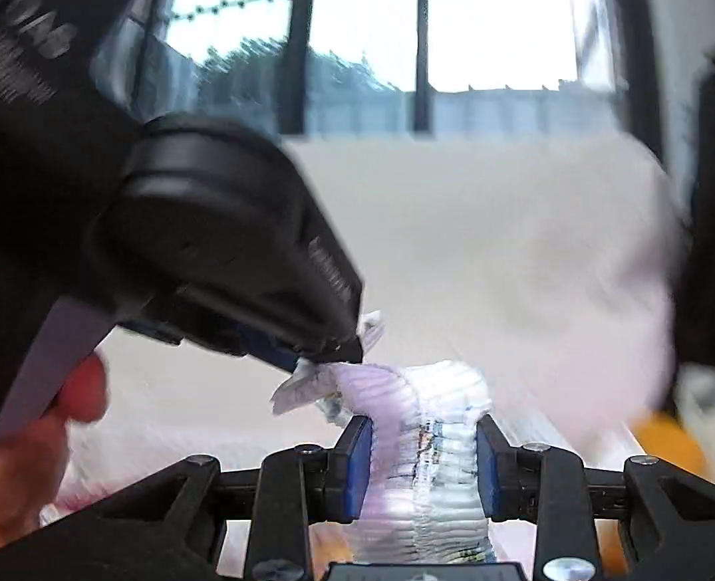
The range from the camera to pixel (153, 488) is 8cm.
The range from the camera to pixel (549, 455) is 9cm.
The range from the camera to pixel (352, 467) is 10cm.
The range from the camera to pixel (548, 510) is 7cm.
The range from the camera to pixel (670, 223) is 47cm.
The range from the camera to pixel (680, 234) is 46cm.
